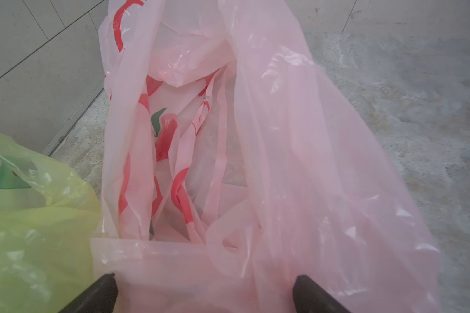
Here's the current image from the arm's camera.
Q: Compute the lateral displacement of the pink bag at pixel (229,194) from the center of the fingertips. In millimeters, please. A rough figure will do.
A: Around 20 mm right.
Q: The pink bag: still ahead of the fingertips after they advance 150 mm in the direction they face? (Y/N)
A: N
